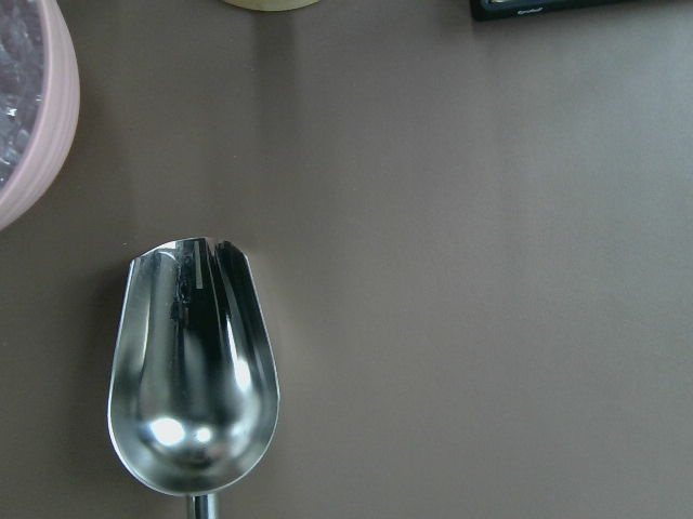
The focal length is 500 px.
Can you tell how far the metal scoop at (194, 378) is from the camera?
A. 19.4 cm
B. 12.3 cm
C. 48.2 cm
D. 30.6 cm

D

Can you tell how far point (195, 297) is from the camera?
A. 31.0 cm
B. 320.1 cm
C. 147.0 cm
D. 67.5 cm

A

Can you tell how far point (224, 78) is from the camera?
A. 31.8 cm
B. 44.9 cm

A

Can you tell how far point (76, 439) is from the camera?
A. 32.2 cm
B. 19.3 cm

A

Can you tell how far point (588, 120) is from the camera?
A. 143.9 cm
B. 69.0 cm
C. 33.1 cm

C

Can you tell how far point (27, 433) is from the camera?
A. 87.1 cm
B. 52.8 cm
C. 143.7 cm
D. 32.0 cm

D

